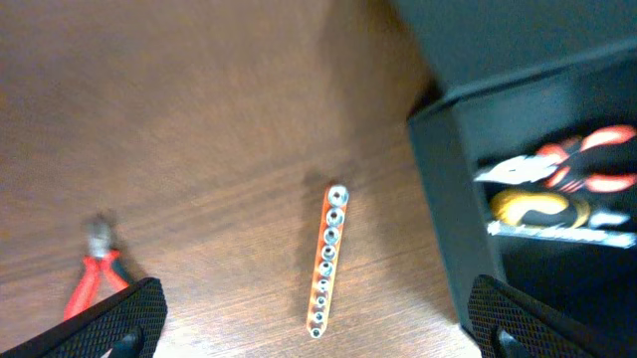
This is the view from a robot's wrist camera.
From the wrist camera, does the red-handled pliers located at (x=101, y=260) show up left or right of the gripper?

Easy: left.

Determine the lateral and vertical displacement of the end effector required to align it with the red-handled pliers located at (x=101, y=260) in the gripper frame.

It's 170 mm left and 94 mm down.

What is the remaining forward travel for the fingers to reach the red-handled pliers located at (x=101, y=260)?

I'd say 126 mm.

